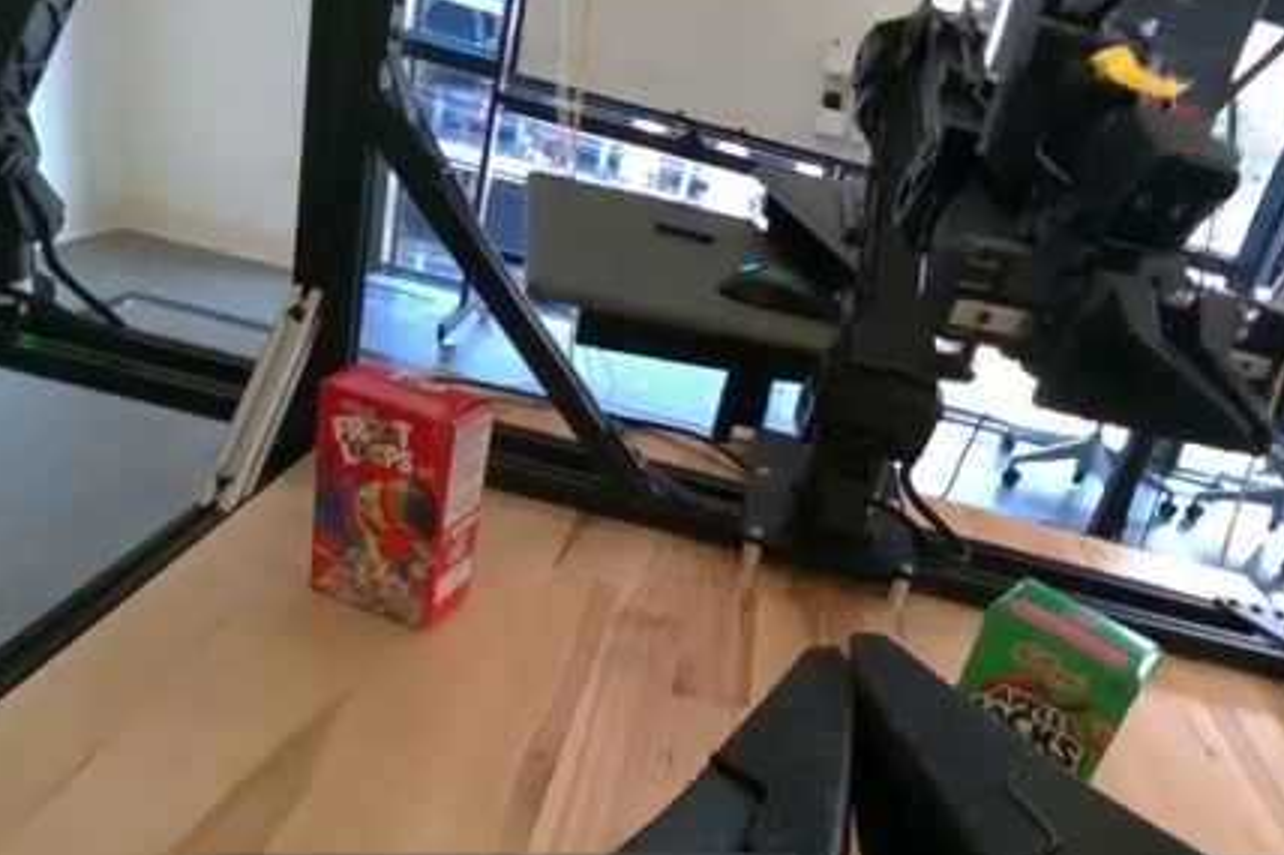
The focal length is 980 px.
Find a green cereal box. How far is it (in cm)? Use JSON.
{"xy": [1060, 667], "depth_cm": 42.9}
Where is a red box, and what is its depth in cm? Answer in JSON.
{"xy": [400, 427], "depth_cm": 47.2}
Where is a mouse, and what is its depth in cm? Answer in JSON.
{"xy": [766, 289], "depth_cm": 103.4}
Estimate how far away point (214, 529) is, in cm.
54.8
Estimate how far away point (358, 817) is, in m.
0.39
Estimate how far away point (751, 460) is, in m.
0.77
